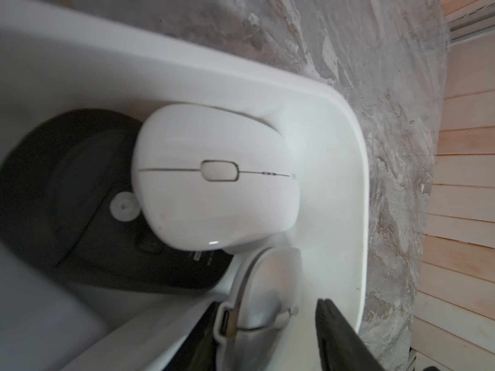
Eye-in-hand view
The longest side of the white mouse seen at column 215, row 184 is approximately 3 inches.
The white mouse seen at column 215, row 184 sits 3 inches from the camera.
